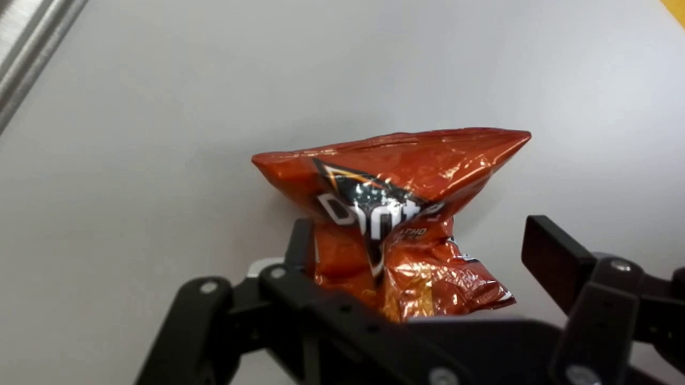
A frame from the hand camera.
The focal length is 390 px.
Q: Of point (439, 146) and point (164, 227), which one is farther from the camera? Answer in a sentence.
A: Measured from the camera, the farther of point (164, 227) and point (439, 146) is point (164, 227).
Q: distance camera point (323, 20)
Answer in a sentence.
A: The estimated depth of point (323, 20) from the camera is 22.7 centimeters.
Q: Quick one: depth of point (157, 150)? Answer in a sentence.
A: Seen from the camera, point (157, 150) lies at a depth of 23.0 centimeters.
Q: Checking: how far is point (203, 237) from my camera right now? Answer in a sentence.
A: The estimated depth of point (203, 237) from the camera is 24.6 centimeters.
Q: Give the depth of point (177, 112) relative to the camera. Answer in a sentence.
A: In camera coordinates, point (177, 112) has a depth of 22.7 centimeters.
